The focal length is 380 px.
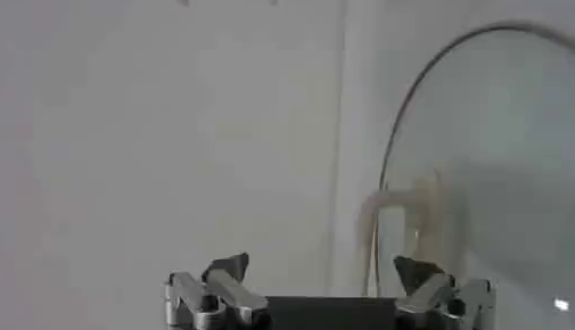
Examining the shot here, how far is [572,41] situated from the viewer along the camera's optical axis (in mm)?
158

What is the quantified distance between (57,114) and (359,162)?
1.404 feet

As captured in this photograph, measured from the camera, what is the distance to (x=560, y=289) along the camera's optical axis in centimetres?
17.0

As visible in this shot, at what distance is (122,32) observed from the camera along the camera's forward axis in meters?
0.54

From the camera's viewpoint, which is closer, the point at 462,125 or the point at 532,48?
the point at 532,48

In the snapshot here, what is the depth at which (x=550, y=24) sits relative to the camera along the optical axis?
0.17 metres

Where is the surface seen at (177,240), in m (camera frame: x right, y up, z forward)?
(-0.170, -0.117, 0.588)

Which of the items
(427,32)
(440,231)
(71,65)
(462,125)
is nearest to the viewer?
(462,125)

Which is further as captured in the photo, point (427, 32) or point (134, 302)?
point (134, 302)

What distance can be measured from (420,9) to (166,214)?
451 mm

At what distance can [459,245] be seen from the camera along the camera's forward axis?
0.25 metres

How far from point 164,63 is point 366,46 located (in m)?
0.29

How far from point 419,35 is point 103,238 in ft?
1.70

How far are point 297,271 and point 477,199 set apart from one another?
16.91 inches

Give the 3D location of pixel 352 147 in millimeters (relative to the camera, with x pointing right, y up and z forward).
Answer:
(90, 24, 513)

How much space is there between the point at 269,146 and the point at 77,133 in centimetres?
27.5

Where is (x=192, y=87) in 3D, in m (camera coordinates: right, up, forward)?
(-0.138, 0.114, 0.558)

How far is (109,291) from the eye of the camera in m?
0.59

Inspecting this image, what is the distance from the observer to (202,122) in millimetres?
566

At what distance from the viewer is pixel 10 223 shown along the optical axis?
560mm

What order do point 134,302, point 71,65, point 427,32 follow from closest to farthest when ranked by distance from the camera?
1. point 427,32
2. point 71,65
3. point 134,302

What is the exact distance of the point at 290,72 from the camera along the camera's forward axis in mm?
569

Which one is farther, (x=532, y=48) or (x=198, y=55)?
(x=198, y=55)
